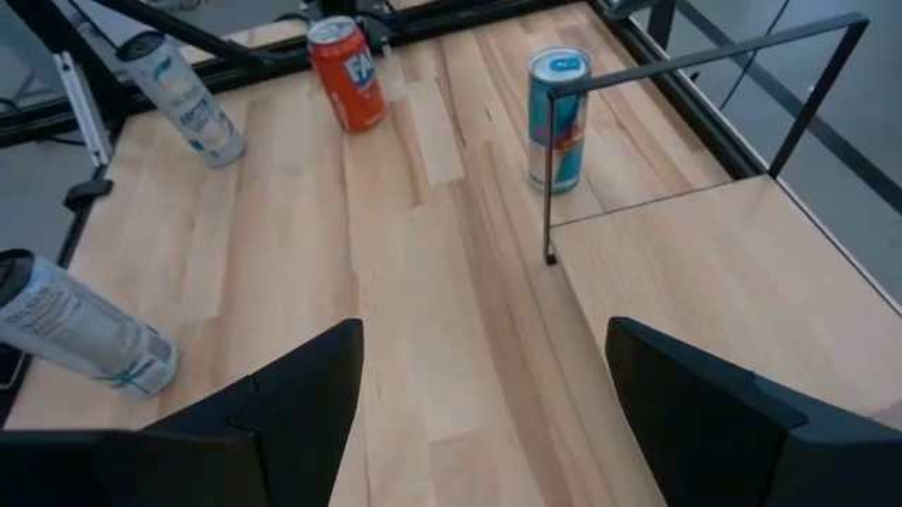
approach-axis distance from fingertips to the blue can at (558, 64) = 12.6 inches
left-right and up-down from the gripper's centerline to the blue can at (558, 64) = right 3.2 inches, then up 2.8 inches
